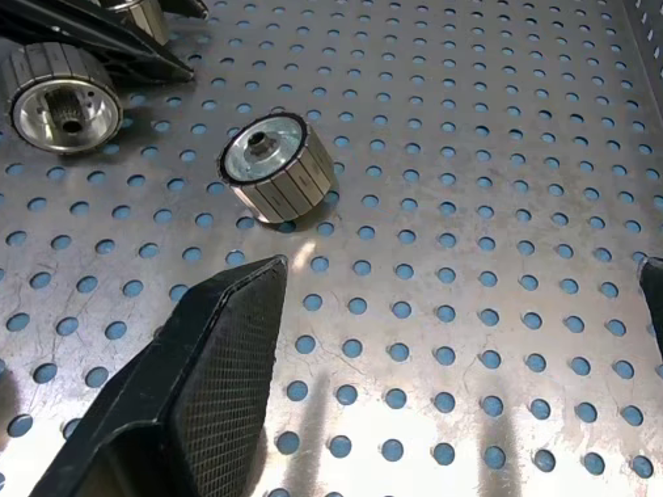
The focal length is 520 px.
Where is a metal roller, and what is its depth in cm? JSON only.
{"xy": [277, 165], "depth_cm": 17.4}
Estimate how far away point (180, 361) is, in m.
0.064
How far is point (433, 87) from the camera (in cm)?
23.8
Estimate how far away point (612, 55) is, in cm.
26.4
